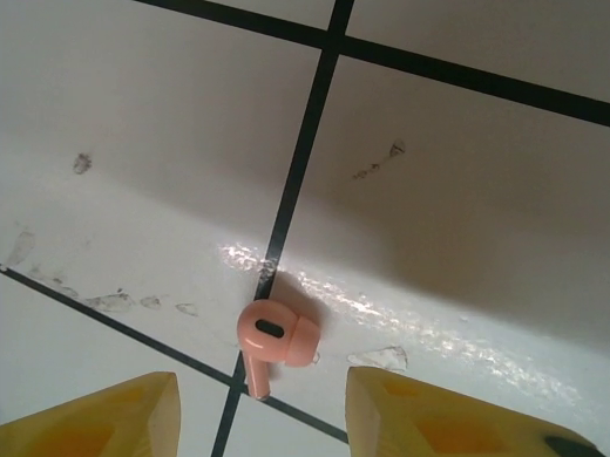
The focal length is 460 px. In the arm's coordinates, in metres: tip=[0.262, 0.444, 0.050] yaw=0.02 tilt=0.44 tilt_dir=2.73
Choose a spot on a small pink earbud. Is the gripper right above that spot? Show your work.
Small pink earbud: at (272, 334)
Going straight down, the gripper lands at: (304, 326)
Gap right in the picture ≈ -0.007 m
Gap up in the picture ≈ -0.002 m
Picture right, in the arm's axes = (cos(yaw), sin(yaw)) = (cos(0.02), sin(0.02)) = (1.000, 0.020)
Picture up, in the arm's axes = (-sin(yaw), cos(yaw)) = (-0.020, 1.000)
Move = gap right × picture right + gap up × picture up = -0.007 × (1.000, 0.020) + (-0.002) × (-0.020, 1.000) = (-0.007, -0.002) m
Goal = tip + move = (0.262, 0.444) + (-0.007, -0.002) = (0.255, 0.442) m
Length of the move = √((-0.007)² + (-0.002)²) = 0.007 m
Lined up (within 0.02 m)? 0.007 < 0.02, so yes
